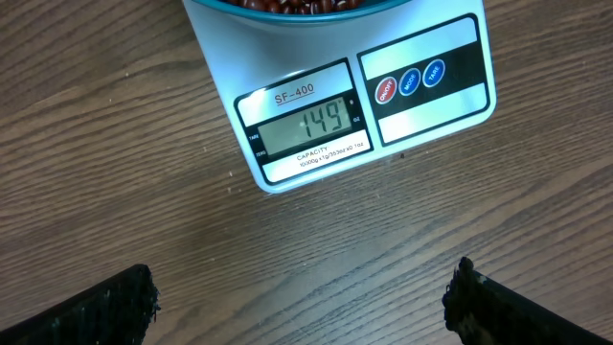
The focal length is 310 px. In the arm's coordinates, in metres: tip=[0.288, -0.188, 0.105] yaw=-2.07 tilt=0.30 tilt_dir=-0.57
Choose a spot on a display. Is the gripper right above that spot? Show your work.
Display: pixel (313, 124)
Going straight down, the gripper lands at: (303, 196)
Gap right in the picture ≈ 0.006 m
Gap up in the picture ≈ 0.048 m
Picture right, in the arm's axes = (cos(yaw), sin(yaw)) = (cos(-2.07), sin(-2.07)) = (-0.479, -0.878)
Picture up, in the arm's axes = (-sin(yaw), cos(yaw)) = (0.878, -0.479)
Move = gap right × picture right + gap up × picture up = 0.006 × (-0.479, -0.878) + 0.048 × (0.878, -0.479) = (0.039, -0.028) m
Goal = tip + move = (0.288, -0.188) + (0.039, -0.028) = (0.327, -0.216) m
Length of the move = √(0.039² + (-0.028)²) = 0.048 m
Lined up (within 0.02 m)? 0.048 ≥ 0.02, so no
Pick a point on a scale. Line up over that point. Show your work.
Scale: pixel (343, 91)
Going straight down, the gripper lands at: (303, 196)
Gap right in the picture ≈ 0.022 m
Gap up in the picture ≈ 0.066 m
Picture right, in the arm's axes = (cos(yaw), sin(yaw)) = (cos(-2.07), sin(-2.07)) = (-0.479, -0.878)
Picture up, in the arm's axes = (-sin(yaw), cos(yaw)) = (0.878, -0.479)
Move = gap right × picture right + gap up × picture up = 0.022 × (-0.479, -0.878) + 0.066 × (0.878, -0.479) = (0.047, -0.051) m
Goal = tip + move = (0.288, -0.188) + (0.047, -0.051) = (0.335, -0.239) m
Length of the move = √(0.047² + (-0.051)²) = 0.069 m
Lined up before the move (within 0.02 m)? 0.069 ≥ 0.02, so no
